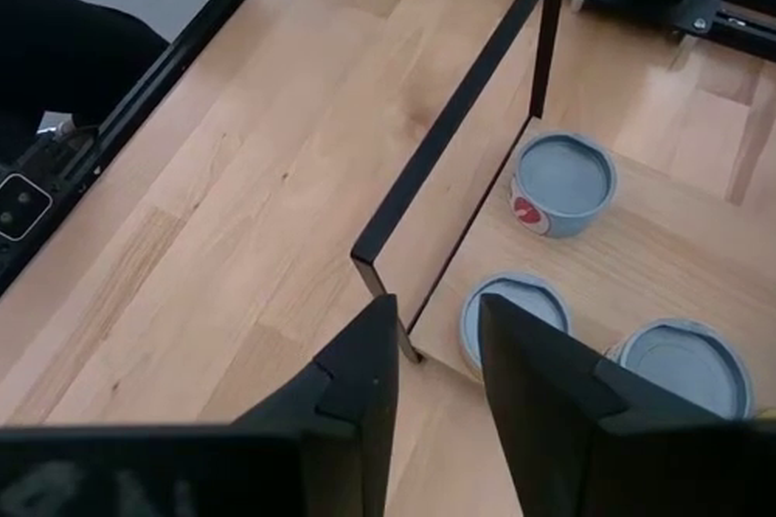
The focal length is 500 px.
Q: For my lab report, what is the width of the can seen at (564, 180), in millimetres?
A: 63 mm
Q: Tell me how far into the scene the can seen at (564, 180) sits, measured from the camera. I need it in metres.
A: 0.327 m
